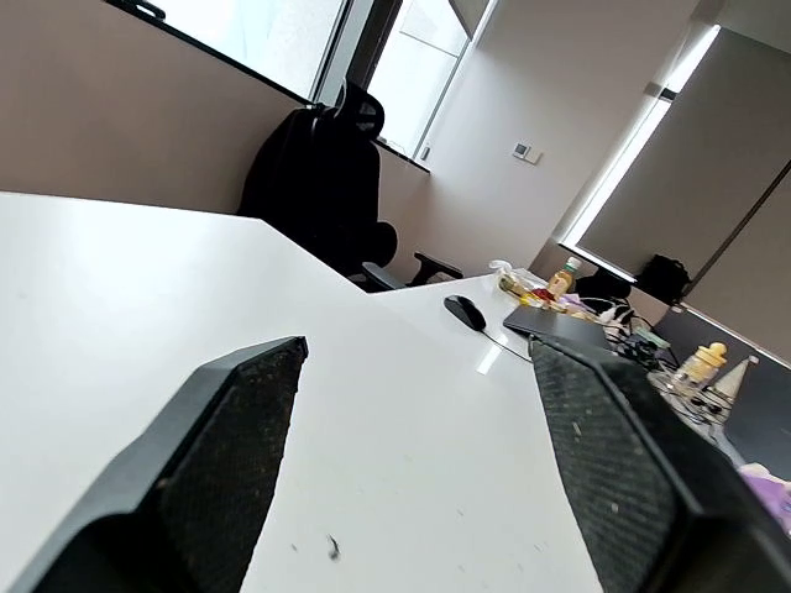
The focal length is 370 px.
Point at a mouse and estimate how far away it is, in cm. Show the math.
Pixel: (460, 305)
Edges: (451, 297), (483, 329)
Size in the image = √((483 - 451)² + (329 - 297)²) = 45 px
Real size ≈ 8.9 cm
Distance from the camera = focal length × real size / size in the image = 370 × 8.9 / 45 = 73.2 cm
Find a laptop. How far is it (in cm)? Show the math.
Pixel: (532, 321)
Edges: (508, 317), (605, 336)
Size in the image = √((605 - 508)² + (336 - 317)²) = 99 px
Real size ≈ 23.3 cm
Distance from the camera = focal length × real size / size in the image = 370 × 23.3 / 99 = 87.1 cm
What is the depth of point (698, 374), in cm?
108.4
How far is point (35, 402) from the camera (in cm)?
21.0
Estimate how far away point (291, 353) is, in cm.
9.2
